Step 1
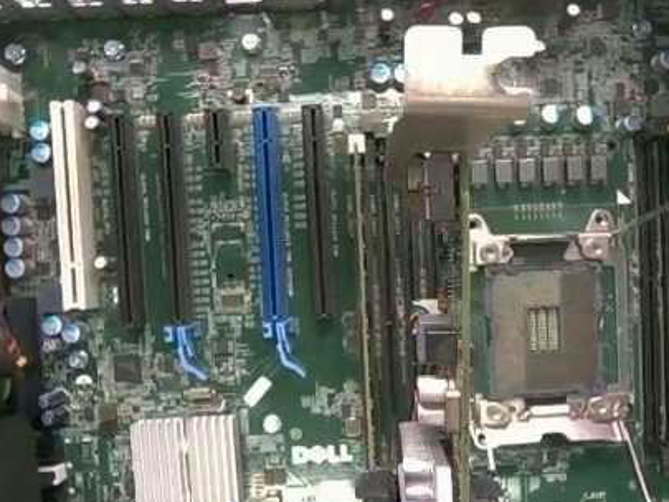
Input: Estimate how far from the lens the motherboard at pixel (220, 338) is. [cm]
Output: Estimated at 28.6 cm.
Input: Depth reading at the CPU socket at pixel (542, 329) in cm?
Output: I'd say 27.7 cm.
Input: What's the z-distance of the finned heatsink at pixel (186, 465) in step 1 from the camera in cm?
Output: About 27.7 cm.
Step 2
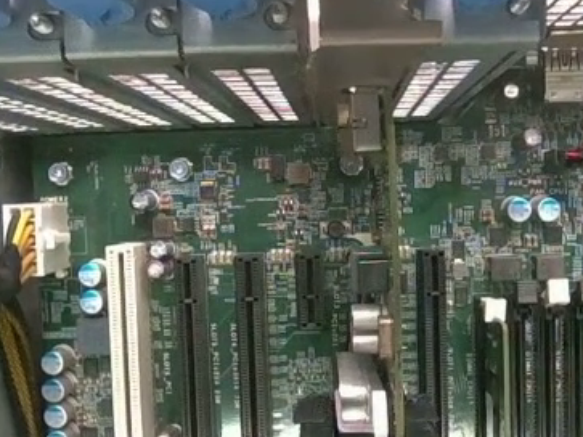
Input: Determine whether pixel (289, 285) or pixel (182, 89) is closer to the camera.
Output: Pixel (182, 89).
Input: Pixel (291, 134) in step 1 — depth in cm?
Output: 28.7 cm.
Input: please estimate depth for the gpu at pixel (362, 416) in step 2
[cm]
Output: It's roughly 13.6 cm from the lens.
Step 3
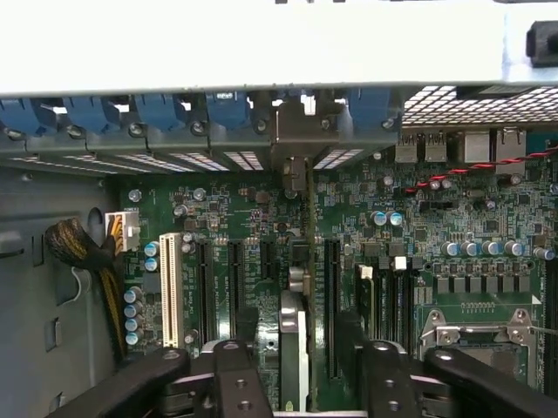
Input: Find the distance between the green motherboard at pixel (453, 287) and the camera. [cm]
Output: 21.5 cm or so.
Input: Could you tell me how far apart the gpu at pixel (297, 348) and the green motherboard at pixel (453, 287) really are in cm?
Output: roughly 12.3 cm
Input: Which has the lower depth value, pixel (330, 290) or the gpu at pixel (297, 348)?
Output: The gpu at pixel (297, 348) is the nearer one.
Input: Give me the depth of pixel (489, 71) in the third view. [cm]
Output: I'd say 6.9 cm.
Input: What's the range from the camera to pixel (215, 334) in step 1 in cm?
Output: The depth is 28.6 cm.
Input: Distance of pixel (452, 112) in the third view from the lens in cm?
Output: The depth is 15.9 cm.
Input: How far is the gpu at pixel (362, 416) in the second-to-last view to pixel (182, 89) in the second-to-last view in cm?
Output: Around 8.2 cm, point to point.
